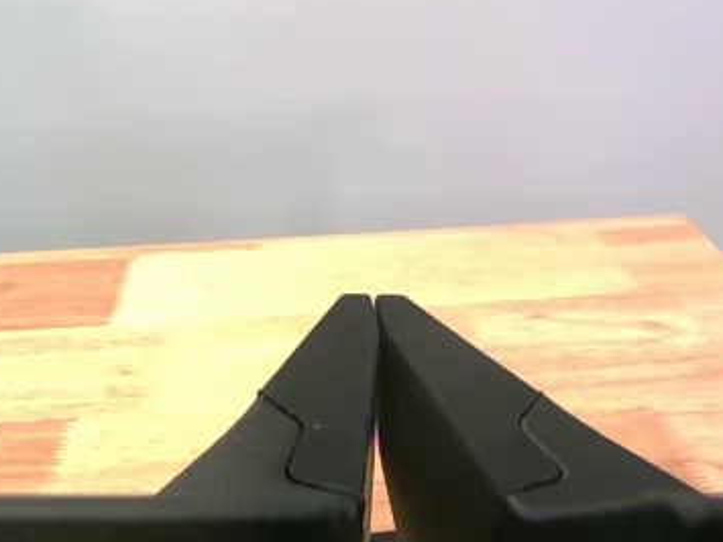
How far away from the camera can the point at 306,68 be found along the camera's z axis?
3.280 ft

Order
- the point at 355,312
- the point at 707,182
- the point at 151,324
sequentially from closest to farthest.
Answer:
the point at 355,312
the point at 151,324
the point at 707,182

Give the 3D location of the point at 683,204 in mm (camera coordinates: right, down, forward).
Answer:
(444, -94, 1136)

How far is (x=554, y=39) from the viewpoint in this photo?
1.01 meters

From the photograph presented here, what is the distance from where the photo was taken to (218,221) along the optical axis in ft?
3.60

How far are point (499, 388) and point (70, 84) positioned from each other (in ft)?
3.32

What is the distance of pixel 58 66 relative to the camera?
97.0 centimetres

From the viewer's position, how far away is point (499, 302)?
1.499 ft

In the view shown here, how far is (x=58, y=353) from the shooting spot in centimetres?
42.0

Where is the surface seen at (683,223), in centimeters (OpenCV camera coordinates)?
(21.0, -3.2, 53.9)

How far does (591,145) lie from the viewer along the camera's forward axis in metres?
1.08

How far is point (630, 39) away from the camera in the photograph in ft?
3.33

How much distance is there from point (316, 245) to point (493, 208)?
0.64 m

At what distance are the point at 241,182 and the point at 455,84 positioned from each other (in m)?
0.31

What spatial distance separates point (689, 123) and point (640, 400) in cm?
80.2

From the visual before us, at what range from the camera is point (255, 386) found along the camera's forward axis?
1.301ft

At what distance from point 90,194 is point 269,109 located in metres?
0.27

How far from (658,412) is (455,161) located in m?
0.73

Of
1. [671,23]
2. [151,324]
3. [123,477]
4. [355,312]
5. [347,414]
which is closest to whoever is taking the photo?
[347,414]

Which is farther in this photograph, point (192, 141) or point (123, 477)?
point (192, 141)

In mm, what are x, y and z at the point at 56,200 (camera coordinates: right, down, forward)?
(-414, -95, 1061)

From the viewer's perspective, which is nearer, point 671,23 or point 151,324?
point 151,324
